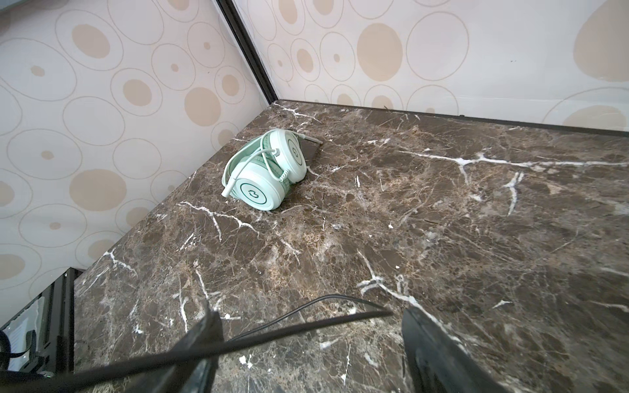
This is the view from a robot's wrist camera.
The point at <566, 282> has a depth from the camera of 0.21 m.
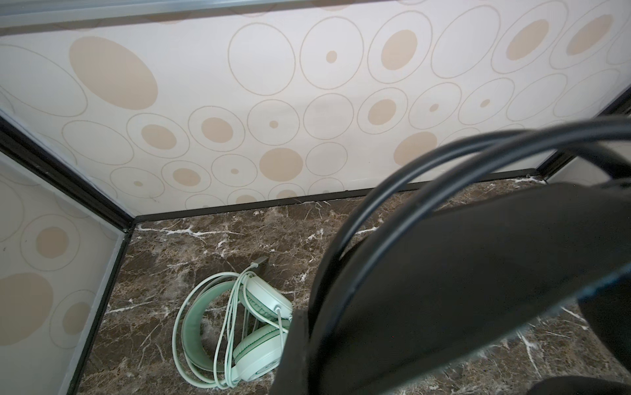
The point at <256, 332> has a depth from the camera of 0.35 m.
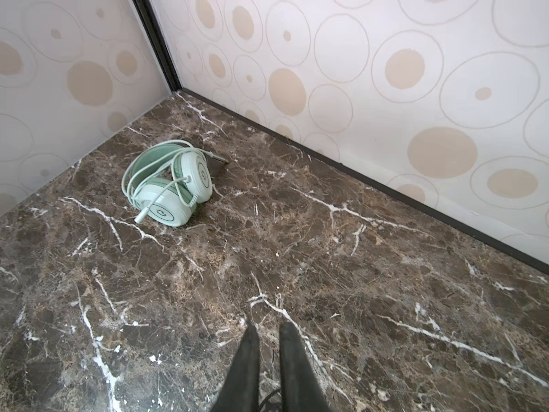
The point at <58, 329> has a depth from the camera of 0.39 m.
